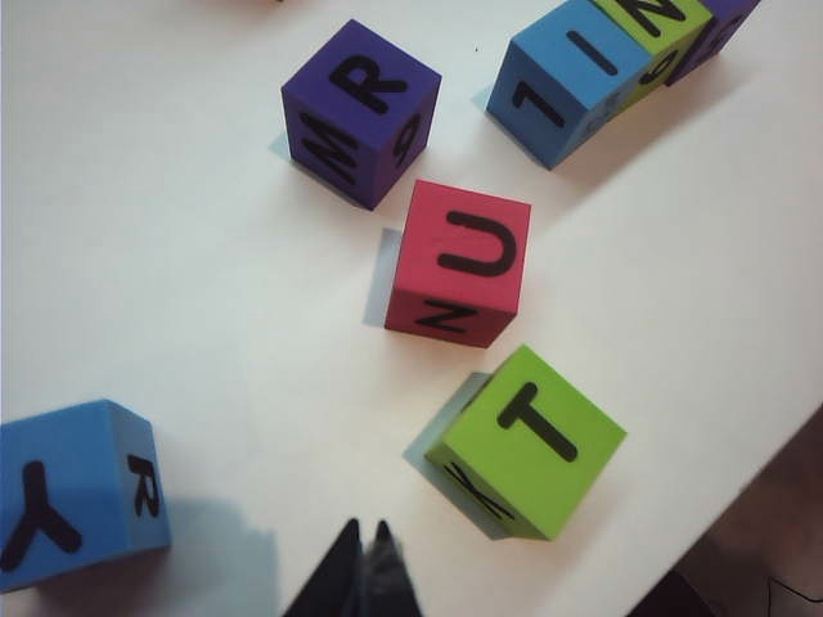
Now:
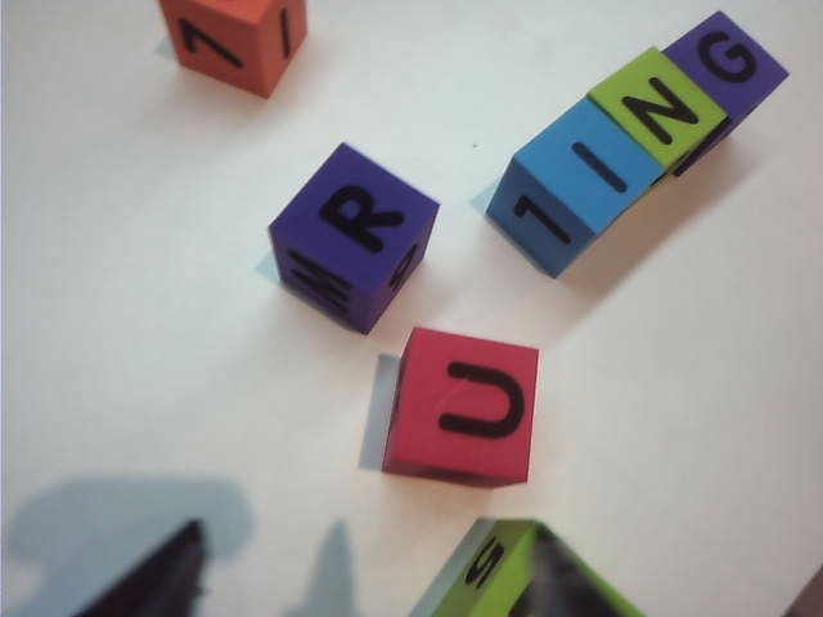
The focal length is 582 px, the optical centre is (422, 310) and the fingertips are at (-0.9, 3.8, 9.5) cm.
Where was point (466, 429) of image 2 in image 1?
[462, 268]
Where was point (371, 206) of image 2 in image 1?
[377, 74]
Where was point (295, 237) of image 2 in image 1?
[305, 95]
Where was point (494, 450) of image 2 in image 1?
[488, 286]
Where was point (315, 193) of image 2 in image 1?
[325, 60]
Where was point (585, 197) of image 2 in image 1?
[578, 78]
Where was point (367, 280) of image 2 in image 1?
[372, 138]
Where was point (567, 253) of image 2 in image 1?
[561, 140]
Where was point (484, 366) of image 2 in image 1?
[480, 216]
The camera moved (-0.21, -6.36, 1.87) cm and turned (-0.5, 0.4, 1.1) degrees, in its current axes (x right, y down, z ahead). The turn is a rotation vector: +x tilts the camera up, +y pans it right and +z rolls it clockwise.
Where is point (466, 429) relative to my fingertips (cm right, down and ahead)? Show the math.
Same point in image 1: (462, 268)
Lens distortion: small
Without the rotation = (462, 268) rotated by (0.5, -0.4, -1.1) degrees = (457, 262)
Shift in y = 262 − 429 = -167 px
Pixels from centre = 262 − 310 = -48 px
Depth = (focal length × move down − pixels from centre × move ahead) ÷ shift = (582 × (-6.36) − (-48) × 1.87) ÷ (-167) = (-3701.52 − (-89.76)) ÷ (-167) = -3611.76 ÷ (-167) = 21.6 cm
Right of the camera = (x − centre x) × depth ÷ focal length = (466 − 422) × 21.6 ÷ 582 = 1.6 cm
Down from the camera = (y − centre y) × depth ÷ focal length = (429 − 310) × 21.6 ÷ 582 = 4.4 cm
Offset = (right, down, depth) − fingertips = (1.6, 4.4, 21.6) − (-0.9, 3.8, 9.5) = (2.5, 0.6, 12.1) cm
If I closed now, would that point be between the fingertips? no
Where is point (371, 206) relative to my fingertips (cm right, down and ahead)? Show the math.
Same point in image 1: (377, 74)
Lens distortion: small
Without the rotation = (377, 74) rotated by (0.5, -0.4, -1.1) degrees = (368, 69)
Shift in y = 69 − 206 = -137 px
Pixels from centre = 69 − 310 = -241 px
Depth = (focal length × move down − pixels from centre × move ahead) ÷ shift = (582 × (-6.36) − (-241) × 1.87) ÷ (-137) = (-3701.52 − (-450.67)) ÷ (-137) = -3250.85 ÷ (-137) = 23.7 cm
Right of the camera = (x − centre x) × depth ÷ focal length = (371 − 422) × 23.7 ÷ 582 = -2.1 cm
Down from the camera = (y − centre y) × depth ÷ focal length = (206 − 310) × 23.7 ÷ 582 = -4.2 cm
Offset = (right, down, depth) − fingertips = (-2.1, -4.2, 23.7) − (-0.9, 3.8, 9.5) = (-1.2, -8.0, 14.2) cm
If I closed now, would that point be between the fingertips? no
